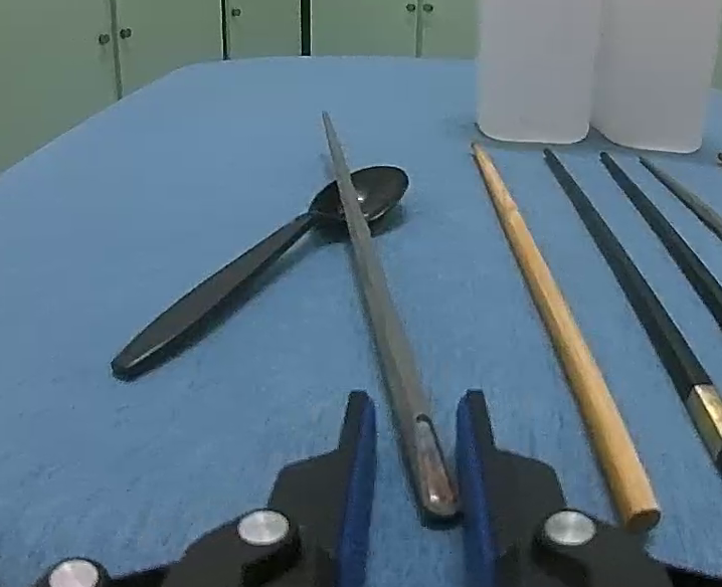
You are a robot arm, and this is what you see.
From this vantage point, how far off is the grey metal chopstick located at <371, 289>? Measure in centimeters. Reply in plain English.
Looks like 17.3 cm.
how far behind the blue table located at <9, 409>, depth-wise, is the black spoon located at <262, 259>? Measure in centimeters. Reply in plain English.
Just about 4.7 cm.
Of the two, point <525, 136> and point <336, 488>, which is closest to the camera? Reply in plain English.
Point <336, 488> sits closer.
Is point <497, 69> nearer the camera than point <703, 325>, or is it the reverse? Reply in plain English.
point <703, 325>
